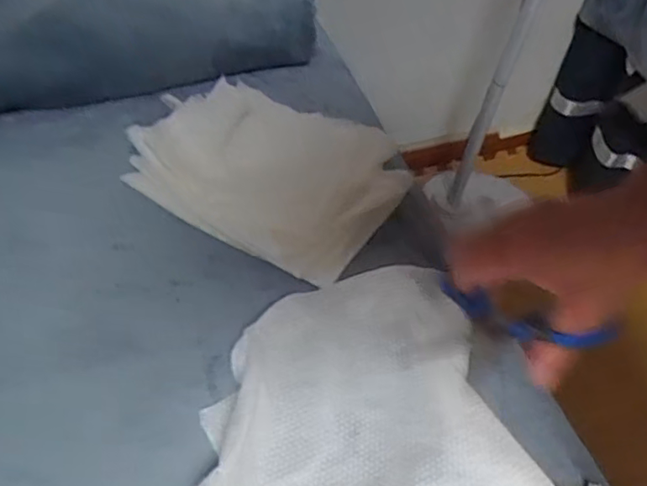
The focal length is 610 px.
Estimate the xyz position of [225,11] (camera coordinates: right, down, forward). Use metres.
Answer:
(-0.110, -0.260, 0.684)

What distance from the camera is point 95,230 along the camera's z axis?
58.4 centimetres

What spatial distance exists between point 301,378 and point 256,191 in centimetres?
19.5

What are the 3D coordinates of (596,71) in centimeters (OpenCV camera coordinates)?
(63.3, -39.7, 141.3)

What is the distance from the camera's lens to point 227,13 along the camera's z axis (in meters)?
0.685

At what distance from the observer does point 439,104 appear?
4.518ft

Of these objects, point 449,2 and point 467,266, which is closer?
point 467,266

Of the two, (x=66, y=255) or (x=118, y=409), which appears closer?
(x=118, y=409)

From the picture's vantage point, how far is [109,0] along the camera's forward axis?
0.639 metres

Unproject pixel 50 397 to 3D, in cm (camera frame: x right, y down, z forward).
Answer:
(-21.4, 12.1, 47.7)

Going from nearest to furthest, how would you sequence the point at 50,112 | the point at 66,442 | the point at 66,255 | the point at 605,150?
the point at 66,442 → the point at 66,255 → the point at 50,112 → the point at 605,150

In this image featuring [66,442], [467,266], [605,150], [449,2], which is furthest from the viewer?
[605,150]

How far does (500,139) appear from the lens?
1556 millimetres

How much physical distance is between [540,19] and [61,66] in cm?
97.8

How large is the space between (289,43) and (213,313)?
0.361 metres

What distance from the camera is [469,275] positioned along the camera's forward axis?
401mm

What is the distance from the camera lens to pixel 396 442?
0.463 metres

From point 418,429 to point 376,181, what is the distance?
24.2 centimetres

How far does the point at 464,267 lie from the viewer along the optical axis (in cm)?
40.4

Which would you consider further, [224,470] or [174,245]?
[174,245]

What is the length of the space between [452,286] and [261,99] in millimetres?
341

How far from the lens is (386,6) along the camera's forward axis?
107.5 cm

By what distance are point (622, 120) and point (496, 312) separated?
0.459ft
